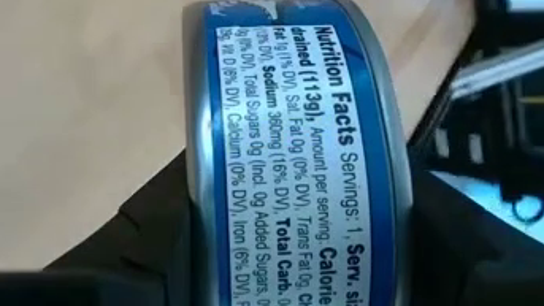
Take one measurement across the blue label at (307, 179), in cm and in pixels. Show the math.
Actual span ≈ 2.6 cm
Edge pixels: (215, 184), (389, 176)
Span in the image = sqrt((389 - 215)^2 + (184 - 176)^2) = 174 px
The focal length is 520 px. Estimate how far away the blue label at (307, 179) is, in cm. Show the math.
Distance = focal length * actual span / span in the image = 520 * 2.6 / 174 = 7.8 cm
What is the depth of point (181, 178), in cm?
8.9
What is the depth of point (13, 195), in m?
0.204
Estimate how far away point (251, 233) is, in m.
0.074
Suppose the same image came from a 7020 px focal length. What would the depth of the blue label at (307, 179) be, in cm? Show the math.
Distance = focal length * actual span / span in the image = 7020 * 2.6 / 174 = 104.9 cm
